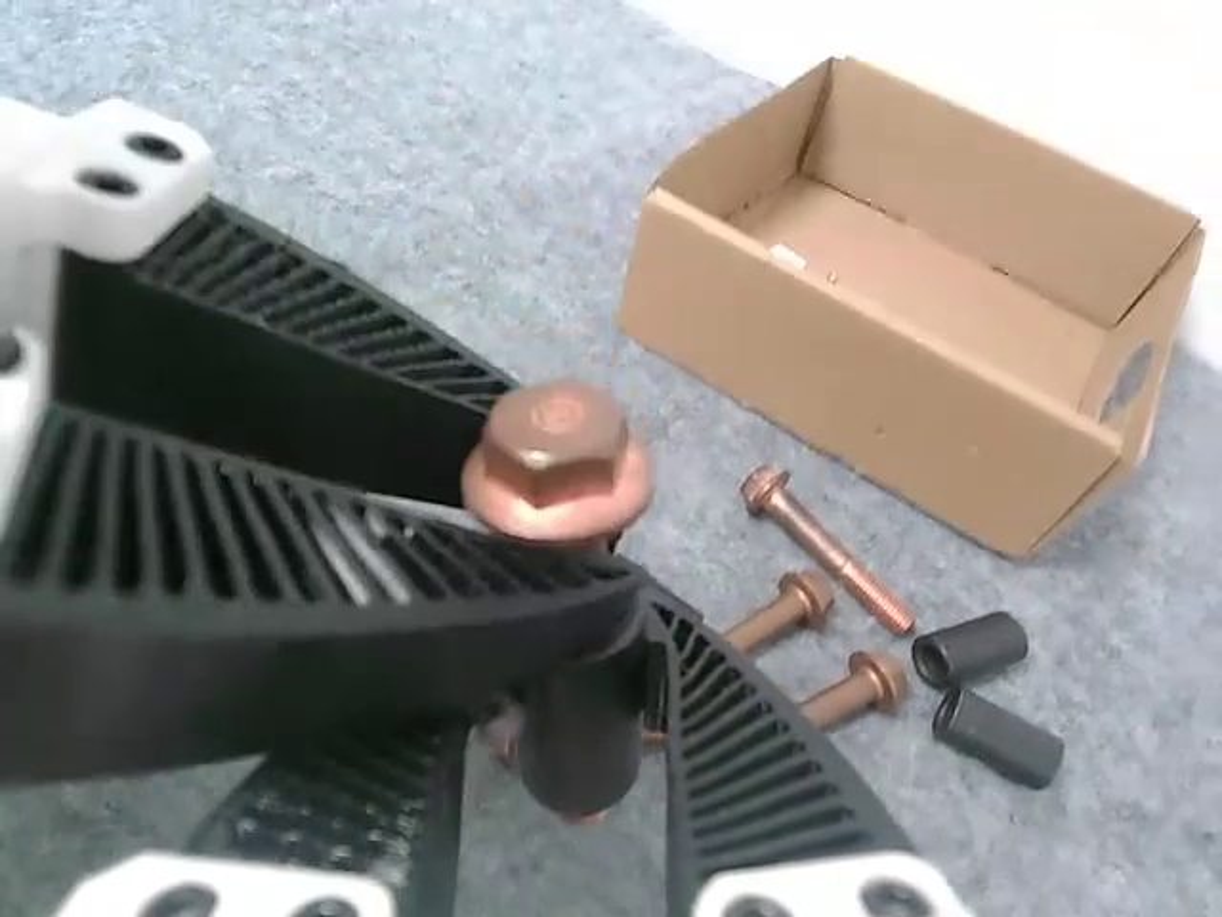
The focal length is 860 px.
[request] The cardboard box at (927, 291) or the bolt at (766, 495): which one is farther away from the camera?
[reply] The cardboard box
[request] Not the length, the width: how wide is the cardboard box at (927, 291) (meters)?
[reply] 0.198 m
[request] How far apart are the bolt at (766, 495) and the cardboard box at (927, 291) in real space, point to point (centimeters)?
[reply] 18.1 cm
